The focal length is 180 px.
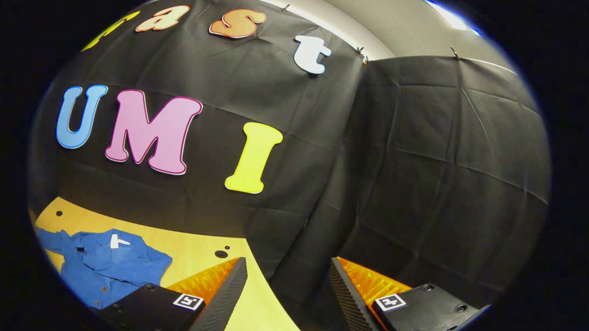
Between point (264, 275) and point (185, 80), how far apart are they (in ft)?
4.134

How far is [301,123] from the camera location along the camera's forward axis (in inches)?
32.16

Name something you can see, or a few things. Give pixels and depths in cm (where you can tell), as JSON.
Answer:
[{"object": "black cloth wall", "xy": [429, 171], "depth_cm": 56.6}, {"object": "tabletop", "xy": [197, 246], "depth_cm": 60.1}, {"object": "garment", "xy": [103, 260]}, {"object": "small white tag", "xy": [117, 241]}]

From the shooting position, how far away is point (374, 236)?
65.9 centimetres

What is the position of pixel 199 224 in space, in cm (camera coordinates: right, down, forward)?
(-42.4, 29.1, 67.3)

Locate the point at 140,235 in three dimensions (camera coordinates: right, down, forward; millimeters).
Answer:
(-641, 313, 472)

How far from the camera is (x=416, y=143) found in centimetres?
64.2

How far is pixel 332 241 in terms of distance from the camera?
2.723ft

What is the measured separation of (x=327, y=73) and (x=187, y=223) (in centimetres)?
110.2

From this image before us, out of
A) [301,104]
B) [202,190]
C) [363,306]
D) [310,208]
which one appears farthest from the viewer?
[310,208]

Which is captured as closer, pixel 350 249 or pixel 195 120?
pixel 195 120

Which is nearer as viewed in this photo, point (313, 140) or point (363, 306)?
point (363, 306)

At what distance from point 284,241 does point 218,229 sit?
1.293 ft

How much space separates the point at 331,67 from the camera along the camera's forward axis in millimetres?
852

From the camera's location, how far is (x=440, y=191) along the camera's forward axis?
50.9cm

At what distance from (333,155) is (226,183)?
0.583 metres

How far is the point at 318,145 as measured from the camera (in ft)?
2.943

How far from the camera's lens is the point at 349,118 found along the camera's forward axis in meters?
0.981
